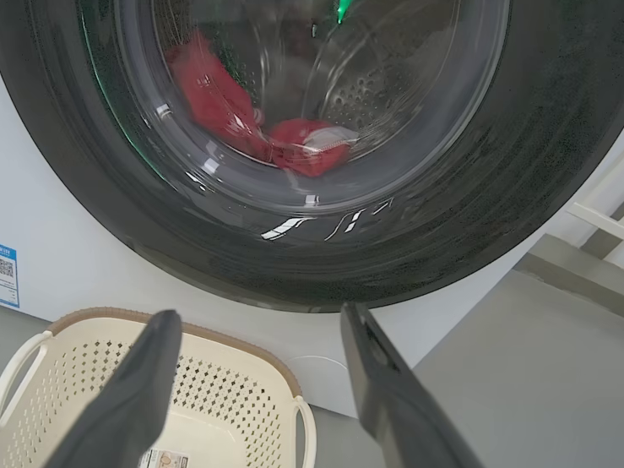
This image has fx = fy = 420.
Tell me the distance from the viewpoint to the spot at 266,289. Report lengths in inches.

16.0

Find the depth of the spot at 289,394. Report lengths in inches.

18.3

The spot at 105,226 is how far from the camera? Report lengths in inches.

15.1

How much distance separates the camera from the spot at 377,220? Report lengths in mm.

384

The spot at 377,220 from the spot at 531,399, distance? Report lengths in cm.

70.3

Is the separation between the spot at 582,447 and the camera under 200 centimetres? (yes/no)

Yes

